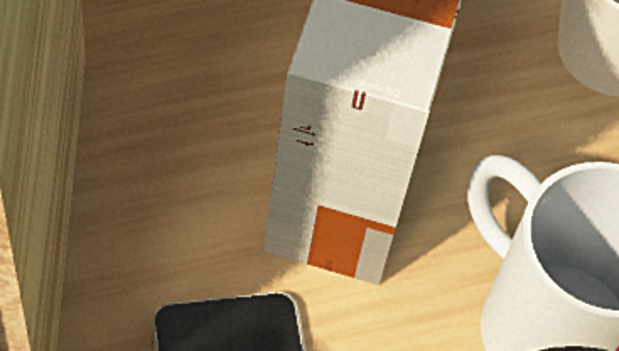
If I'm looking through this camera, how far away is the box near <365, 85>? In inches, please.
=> 24.6 in.
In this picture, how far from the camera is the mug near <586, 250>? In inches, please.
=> 29.7 in.
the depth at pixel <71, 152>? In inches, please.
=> 29.8 in.
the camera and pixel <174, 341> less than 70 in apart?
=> Yes.
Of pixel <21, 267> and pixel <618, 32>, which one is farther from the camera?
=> Pixel <618, 32>.
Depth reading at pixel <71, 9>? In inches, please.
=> 28.2 in.
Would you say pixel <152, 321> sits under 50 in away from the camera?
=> Yes.
